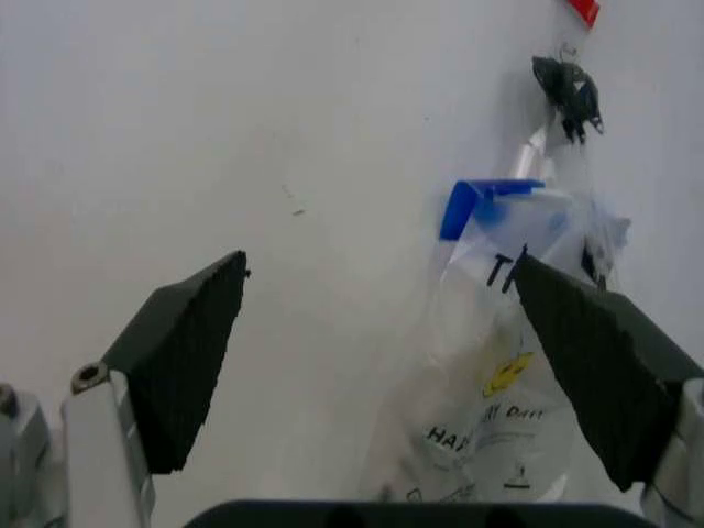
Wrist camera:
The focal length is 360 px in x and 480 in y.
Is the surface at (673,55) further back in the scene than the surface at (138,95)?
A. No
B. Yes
B.
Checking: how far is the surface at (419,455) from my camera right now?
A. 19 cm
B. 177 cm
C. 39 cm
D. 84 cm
C.
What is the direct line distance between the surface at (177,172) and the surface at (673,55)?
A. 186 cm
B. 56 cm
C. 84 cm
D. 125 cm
B.
